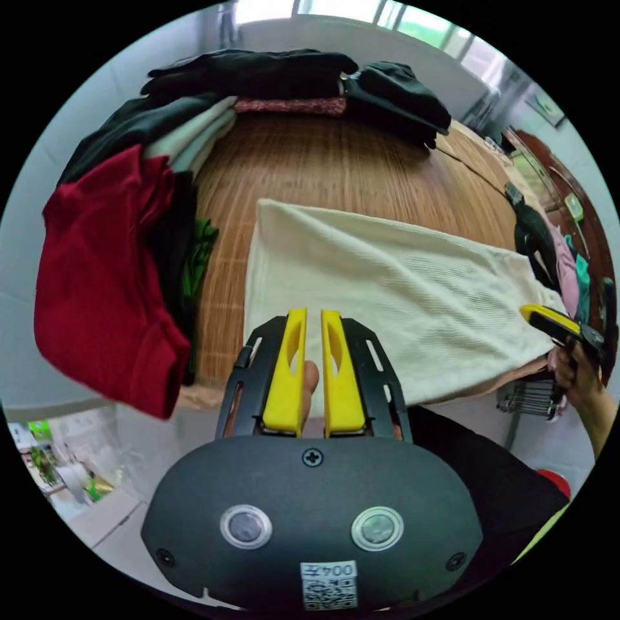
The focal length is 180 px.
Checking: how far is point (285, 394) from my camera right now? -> 2.8 in
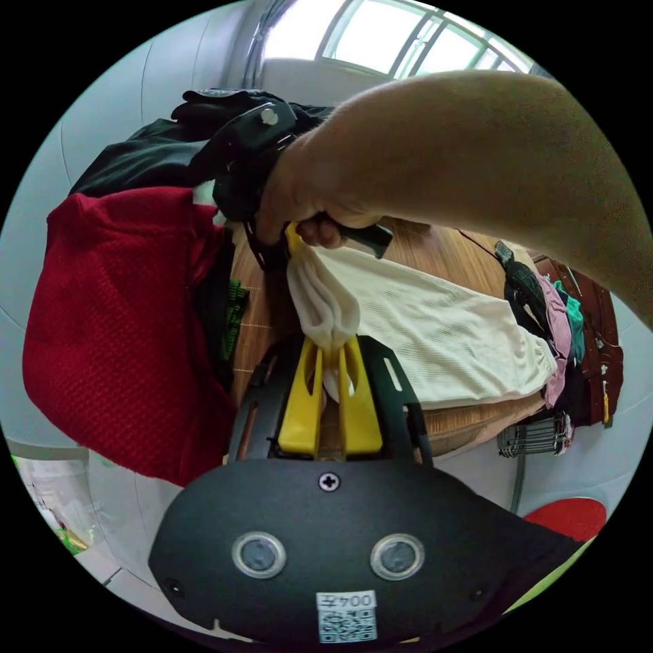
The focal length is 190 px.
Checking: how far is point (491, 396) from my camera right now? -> 13.0 in
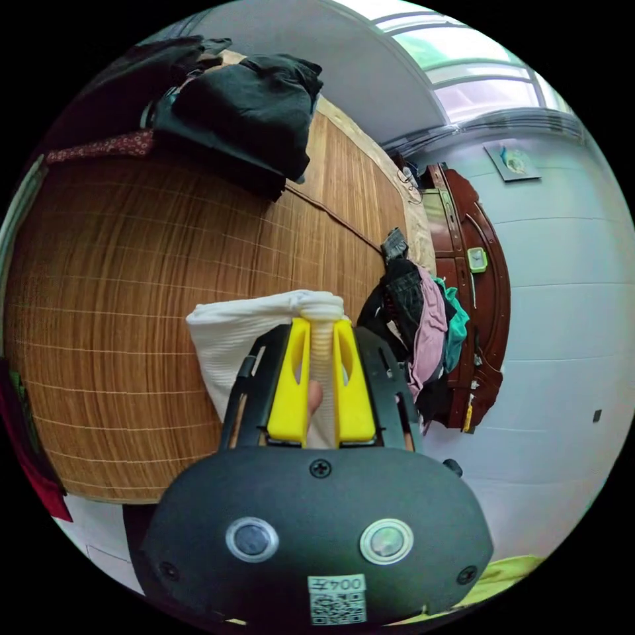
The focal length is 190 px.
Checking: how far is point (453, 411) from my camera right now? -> 44.4 in
